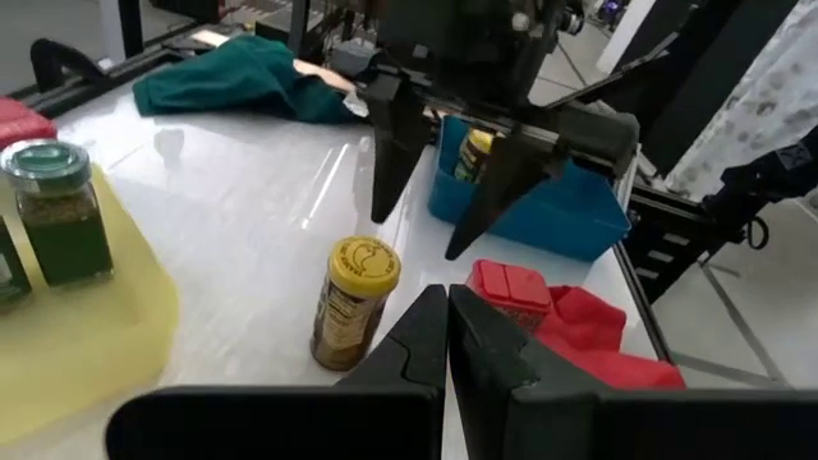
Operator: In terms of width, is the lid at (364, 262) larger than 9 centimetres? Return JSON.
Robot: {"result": false}
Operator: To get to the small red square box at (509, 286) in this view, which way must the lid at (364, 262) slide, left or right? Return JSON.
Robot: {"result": "right"}
